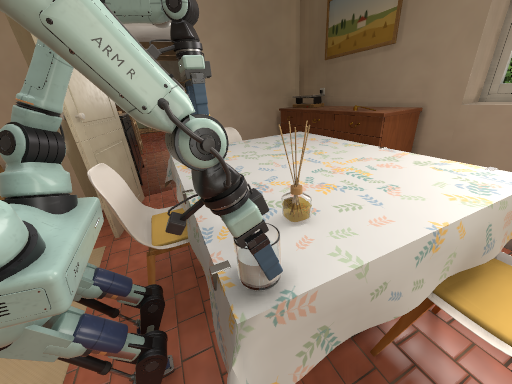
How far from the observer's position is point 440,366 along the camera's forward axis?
2.922 ft

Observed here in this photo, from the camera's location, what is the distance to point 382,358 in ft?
3.06

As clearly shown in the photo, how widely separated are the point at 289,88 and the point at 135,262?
2780mm

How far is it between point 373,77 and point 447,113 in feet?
2.43

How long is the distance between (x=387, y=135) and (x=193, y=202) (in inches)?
63.91

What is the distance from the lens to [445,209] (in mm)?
579

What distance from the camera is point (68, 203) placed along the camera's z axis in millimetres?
582

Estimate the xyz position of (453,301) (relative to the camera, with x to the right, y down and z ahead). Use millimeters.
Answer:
(594, 330, 653)

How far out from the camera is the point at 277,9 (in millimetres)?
2614

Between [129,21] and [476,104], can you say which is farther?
[476,104]

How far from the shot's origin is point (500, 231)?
65.3cm

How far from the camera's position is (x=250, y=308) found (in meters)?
0.35

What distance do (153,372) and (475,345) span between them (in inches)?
51.49

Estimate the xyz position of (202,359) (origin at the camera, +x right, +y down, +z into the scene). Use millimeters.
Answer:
(-242, 757, 980)

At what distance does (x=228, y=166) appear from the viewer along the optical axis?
11.02 inches

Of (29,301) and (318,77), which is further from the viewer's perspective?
(318,77)

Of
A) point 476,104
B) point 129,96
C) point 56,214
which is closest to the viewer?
point 129,96

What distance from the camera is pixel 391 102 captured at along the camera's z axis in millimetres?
1953

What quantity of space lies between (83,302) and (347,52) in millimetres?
2774

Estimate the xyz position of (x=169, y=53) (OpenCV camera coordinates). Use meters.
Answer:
(-2.684, -4.298, 6.733)

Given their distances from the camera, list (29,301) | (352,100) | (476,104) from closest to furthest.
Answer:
(29,301) → (476,104) → (352,100)

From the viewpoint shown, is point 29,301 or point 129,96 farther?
point 29,301

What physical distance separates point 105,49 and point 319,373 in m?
1.20
